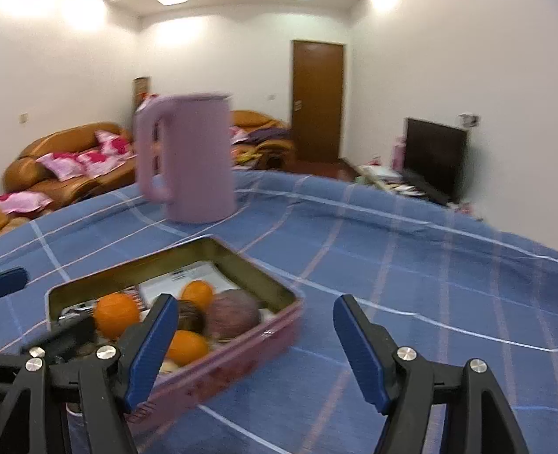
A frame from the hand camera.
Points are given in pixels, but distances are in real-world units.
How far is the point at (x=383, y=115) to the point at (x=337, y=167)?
~1.46m
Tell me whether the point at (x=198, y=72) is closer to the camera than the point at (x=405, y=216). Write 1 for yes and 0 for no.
0
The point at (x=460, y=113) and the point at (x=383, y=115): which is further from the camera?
The point at (x=383, y=115)
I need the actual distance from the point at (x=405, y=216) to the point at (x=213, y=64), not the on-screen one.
~4.33m
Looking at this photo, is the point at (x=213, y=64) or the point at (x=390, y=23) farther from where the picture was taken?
The point at (x=213, y=64)
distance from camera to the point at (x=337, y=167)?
~4.13m
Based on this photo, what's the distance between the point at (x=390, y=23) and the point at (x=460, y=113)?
~1.60m
